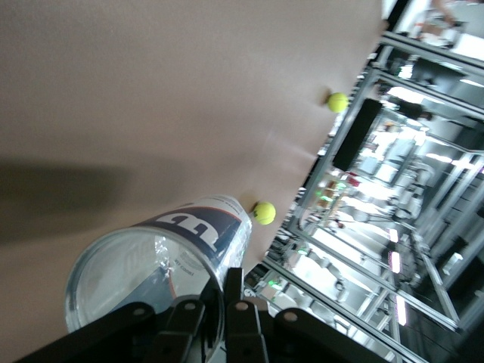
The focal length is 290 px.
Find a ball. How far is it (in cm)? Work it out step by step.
Location: (265, 211)
Opposite edges: (257, 204), (272, 220)
Apparent size = √((272 − 257)² + (220 − 204)²) = 22 px
Real size ≈ 6.6 cm
Distance from the camera = focal length × real size ÷ apparent size = 290 × 6.6 ÷ 22 = 87.0 cm
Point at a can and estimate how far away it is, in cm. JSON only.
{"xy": [160, 260], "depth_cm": 21.1}
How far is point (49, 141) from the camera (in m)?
0.235
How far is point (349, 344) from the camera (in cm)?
9.5
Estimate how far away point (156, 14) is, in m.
0.261
